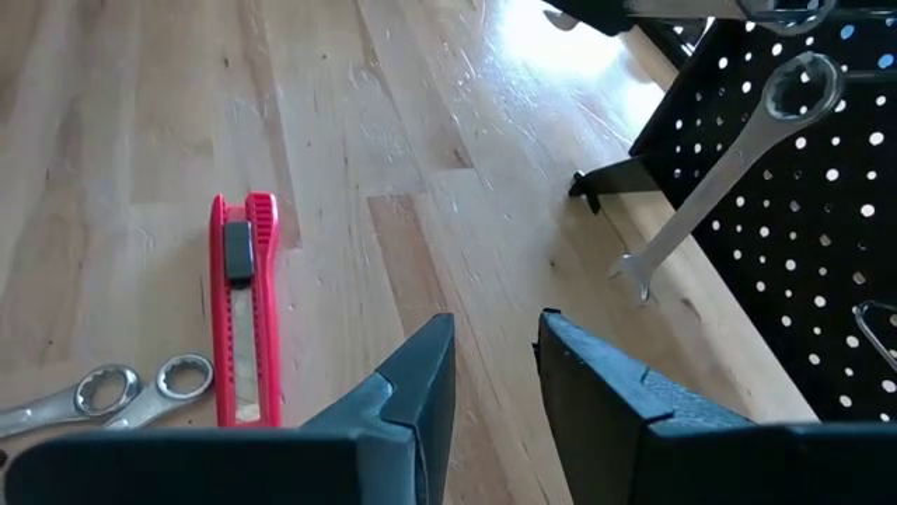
(1) Is the gripper going to be short of the silver wrench located at (63, 407) even after moving 0.029 m in the direction it points?
Solution: Yes.
(2) How far to the side of the end effector does the silver wrench located at (63, 407) lie? Use m.
Solution: Left: 0.172 m.
